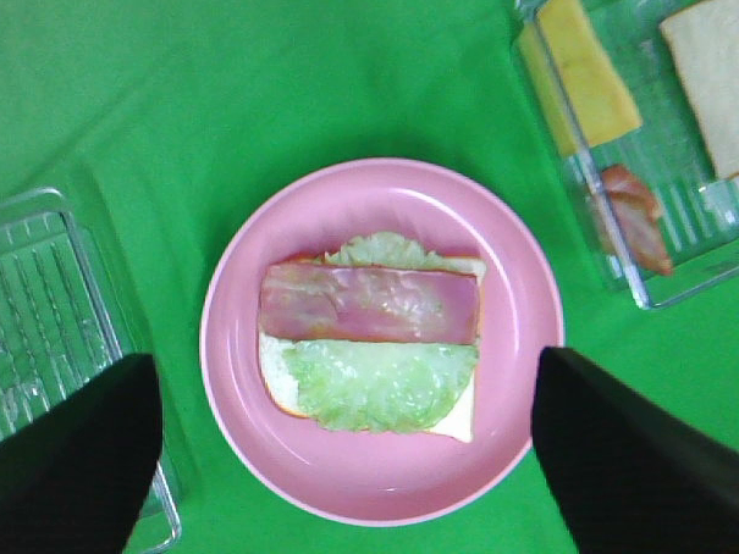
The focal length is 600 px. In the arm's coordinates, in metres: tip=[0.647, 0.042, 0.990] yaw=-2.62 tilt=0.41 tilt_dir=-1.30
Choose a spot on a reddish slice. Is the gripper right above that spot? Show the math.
Reddish slice: at (379, 304)
Going straight down, the gripper lands at: (295, 304)
Error right in the picture ≈ 0.048 m
Error up in the picture ≈ 0.000 m
Picture right, in the arm's axes = (cos(yaw), sin(yaw)) = (cos(-2.62), sin(-2.62)) = (-0.867, -0.498)
Picture up, in the arm's axes = (-sin(yaw), cos(yaw)) = (0.498, -0.867)
Move = error right · picture right + error up · picture up = 0.048 · (-0.867, -0.498) + 0.000 · (0.498, -0.867) = (-0.042, -0.024) m
New position = tip + move = (0.647, 0.042) + (-0.042, -0.024) = (0.605, 0.018) m
Length of the move = √((-0.042)² + (-0.024)²) = 0.048 m
Lined up (within 0.02 m)? 0.048 ≥ 0.02, so no
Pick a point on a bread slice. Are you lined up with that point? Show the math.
Bread slice: at (702, 34)
Going straight down, the gripper lands at: (295, 304)
Error right in the picture ≈ 0.243 m
Error up in the picture ≈ 0.165 m
Picture right, in the arm's axes = (cos(yaw), sin(yaw)) = (cos(-2.62), sin(-2.62)) = (-0.867, -0.498)
Picture up, in the arm's axes = (-sin(yaw), cos(yaw)) = (0.498, -0.867)
Move = error right · picture right + error up · picture up = 0.243 · (-0.867, -0.498) + 0.165 · (0.498, -0.867) = (-0.129, -0.264) m
New position = tip + move = (0.647, 0.042) + (-0.129, -0.264) = (0.518, -0.222) m
Length of the move = √((-0.129)² + (-0.264)²) = 0.294 m
Lined up (within 0.02 m)? 0.294 ≥ 0.02, so no
